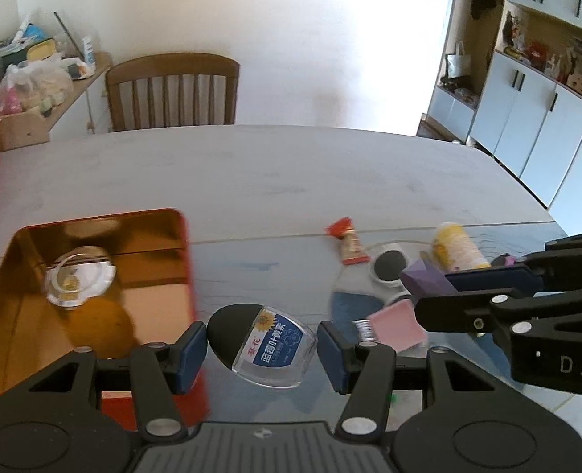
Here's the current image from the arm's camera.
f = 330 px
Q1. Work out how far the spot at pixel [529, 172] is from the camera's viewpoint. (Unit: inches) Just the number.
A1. 74.8

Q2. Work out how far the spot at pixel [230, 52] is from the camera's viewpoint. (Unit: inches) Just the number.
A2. 40.8

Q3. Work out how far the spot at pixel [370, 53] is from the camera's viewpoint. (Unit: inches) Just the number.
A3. 45.4

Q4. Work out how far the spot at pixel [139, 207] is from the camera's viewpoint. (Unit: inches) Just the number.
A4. 15.3

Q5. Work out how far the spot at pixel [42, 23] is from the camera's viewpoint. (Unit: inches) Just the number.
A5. 27.9

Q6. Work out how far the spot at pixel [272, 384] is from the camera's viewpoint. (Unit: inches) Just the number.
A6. 5.7

